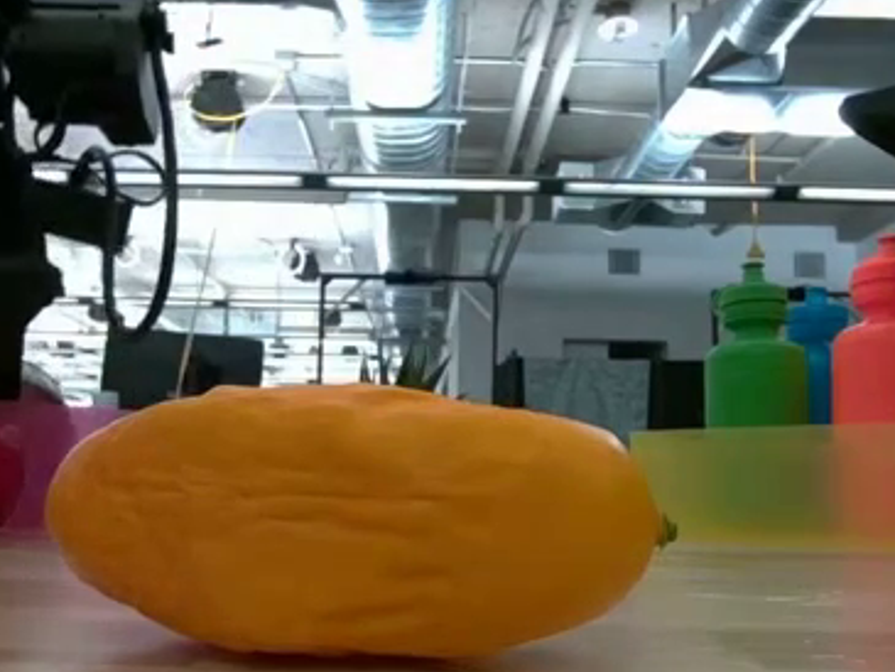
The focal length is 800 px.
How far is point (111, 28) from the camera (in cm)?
39.8
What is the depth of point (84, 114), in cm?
41.4
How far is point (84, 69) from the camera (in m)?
0.397
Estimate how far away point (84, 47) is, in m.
0.395
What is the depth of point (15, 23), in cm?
39.3
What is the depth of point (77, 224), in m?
0.446
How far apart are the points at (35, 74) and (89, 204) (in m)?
0.073
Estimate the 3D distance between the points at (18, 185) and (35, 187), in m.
0.010
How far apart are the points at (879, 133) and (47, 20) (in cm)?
41.8
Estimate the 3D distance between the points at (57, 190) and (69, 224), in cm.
1.9
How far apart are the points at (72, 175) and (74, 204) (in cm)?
5.1
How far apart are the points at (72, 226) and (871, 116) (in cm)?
42.2
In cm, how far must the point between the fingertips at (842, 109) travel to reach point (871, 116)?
1.6
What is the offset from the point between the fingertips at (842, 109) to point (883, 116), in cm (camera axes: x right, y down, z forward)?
1.3, 0.9, -1.4
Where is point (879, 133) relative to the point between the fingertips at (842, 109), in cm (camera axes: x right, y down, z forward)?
1.5, 1.4, -0.6
